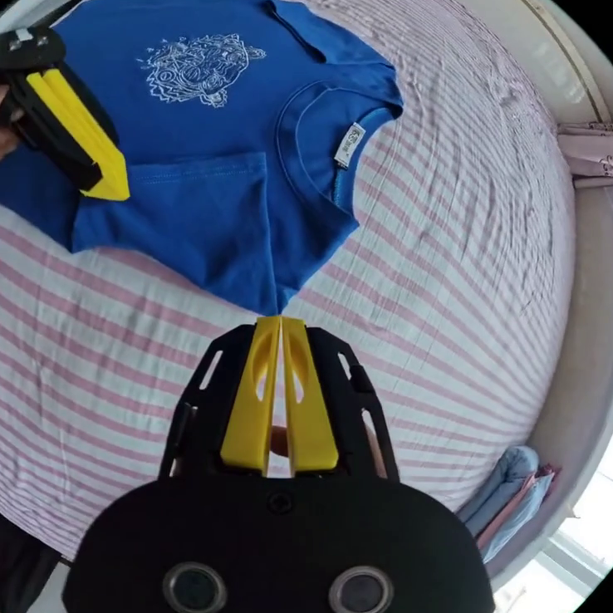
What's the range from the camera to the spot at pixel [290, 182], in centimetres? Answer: Approximately 20.6 centimetres.
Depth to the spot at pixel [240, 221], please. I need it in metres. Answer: Approximately 0.195 metres.
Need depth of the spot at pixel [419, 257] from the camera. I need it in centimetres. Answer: Approximately 27.5 centimetres.
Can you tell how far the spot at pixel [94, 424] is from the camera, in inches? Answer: Approximately 6.2 inches.
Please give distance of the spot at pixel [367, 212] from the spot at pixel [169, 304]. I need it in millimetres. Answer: Approximately 224 millimetres.
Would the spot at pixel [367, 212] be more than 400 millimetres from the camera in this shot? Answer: No.
